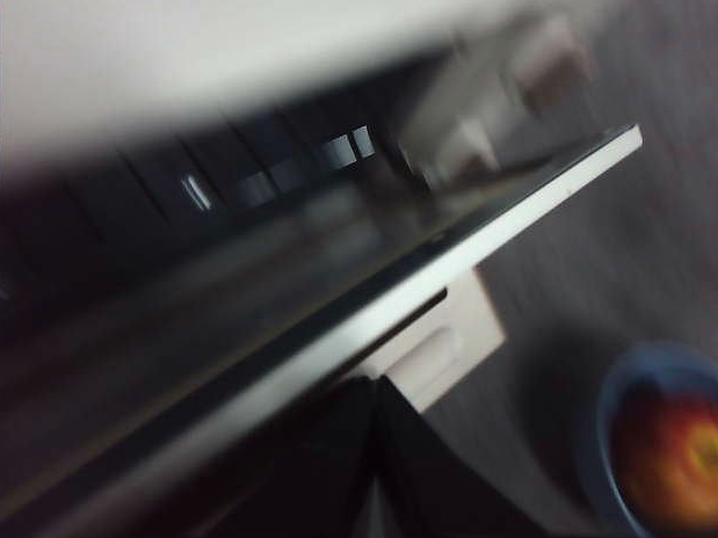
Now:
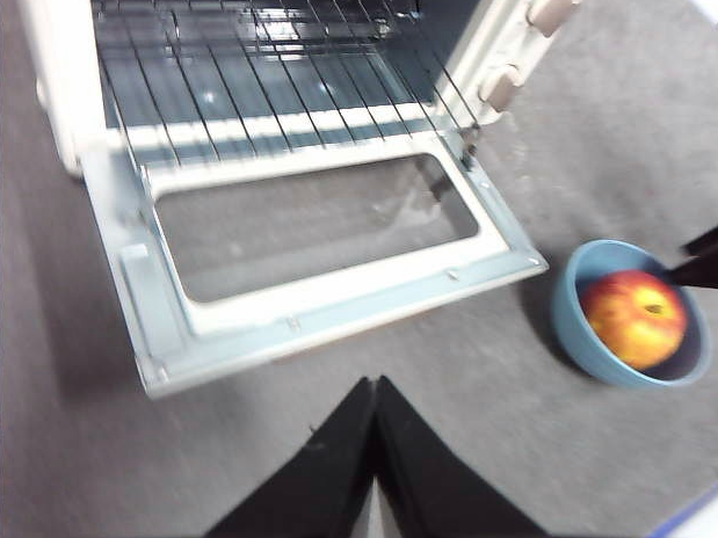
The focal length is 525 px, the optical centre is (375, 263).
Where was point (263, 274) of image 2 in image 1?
out of view
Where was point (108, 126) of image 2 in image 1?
out of view
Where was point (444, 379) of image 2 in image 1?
out of view
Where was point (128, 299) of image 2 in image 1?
out of view
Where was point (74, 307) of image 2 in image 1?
out of view
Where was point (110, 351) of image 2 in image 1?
out of view
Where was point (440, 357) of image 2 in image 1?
out of view
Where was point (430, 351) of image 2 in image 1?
out of view
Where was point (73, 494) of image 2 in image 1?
out of view
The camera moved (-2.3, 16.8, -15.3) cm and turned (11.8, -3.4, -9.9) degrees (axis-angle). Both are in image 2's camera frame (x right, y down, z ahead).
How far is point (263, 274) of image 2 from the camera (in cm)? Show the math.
Match in image 1: out of view, so can't triangulate
Depth ≈ 37.5 cm
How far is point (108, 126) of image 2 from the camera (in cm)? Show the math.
Match in image 1: out of view, so can't triangulate
Depth ≈ 32.3 cm
